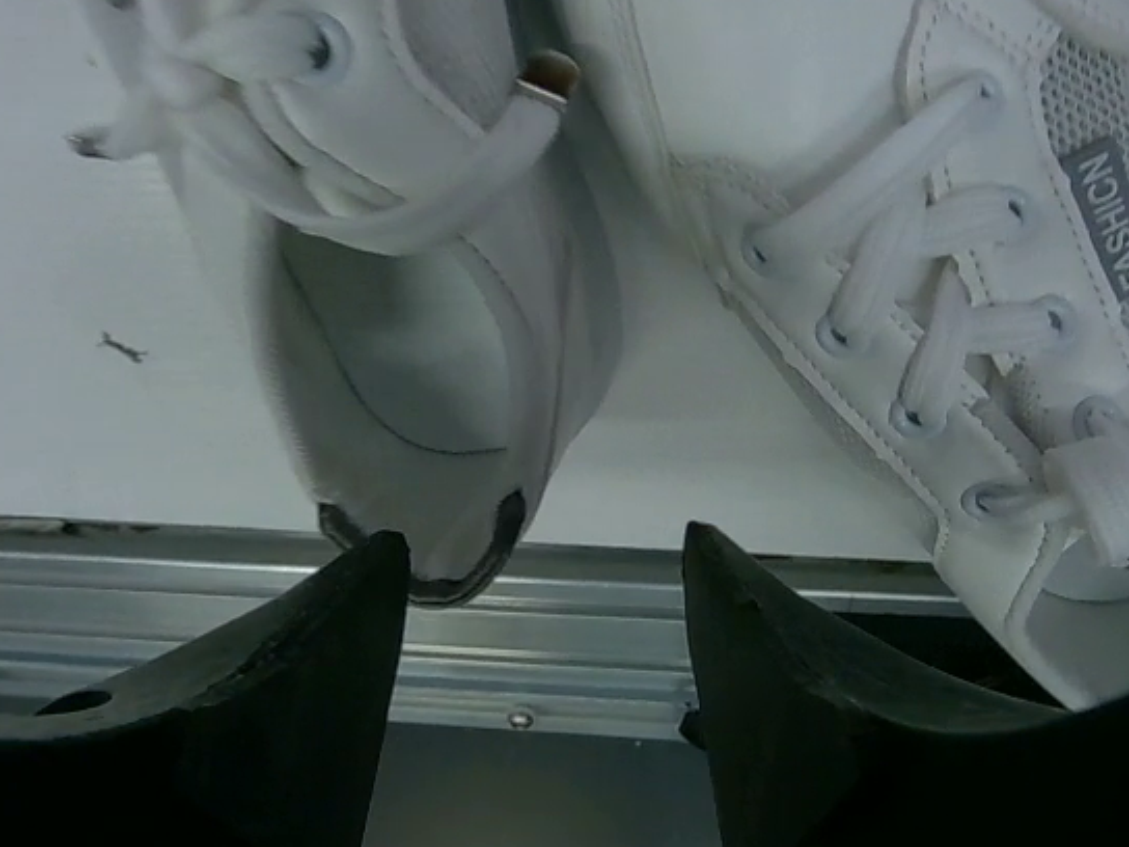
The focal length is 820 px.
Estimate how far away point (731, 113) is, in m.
0.132
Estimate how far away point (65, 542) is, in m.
0.292
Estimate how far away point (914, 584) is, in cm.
26.5
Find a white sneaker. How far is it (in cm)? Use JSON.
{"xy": [349, 131], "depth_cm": 10.9}
